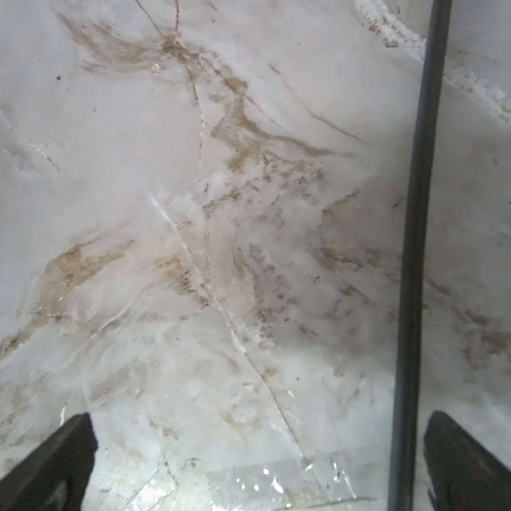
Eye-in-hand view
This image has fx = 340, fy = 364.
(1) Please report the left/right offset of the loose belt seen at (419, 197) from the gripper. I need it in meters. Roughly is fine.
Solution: Right 0.07 m.
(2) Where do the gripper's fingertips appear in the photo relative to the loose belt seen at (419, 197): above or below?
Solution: Below.
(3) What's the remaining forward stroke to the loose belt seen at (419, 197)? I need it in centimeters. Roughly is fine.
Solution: 7 cm.
